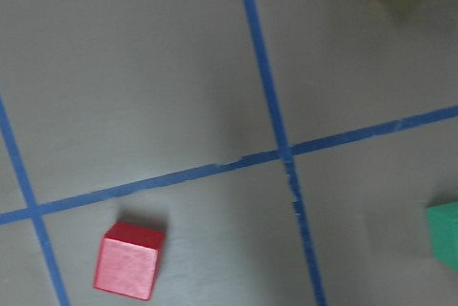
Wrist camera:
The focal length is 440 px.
> Check whether the red block measures more than 80 millimeters from side to side.
no
> Please report the distance between the lens and the red block. Report lengths in mm.
365 millimeters
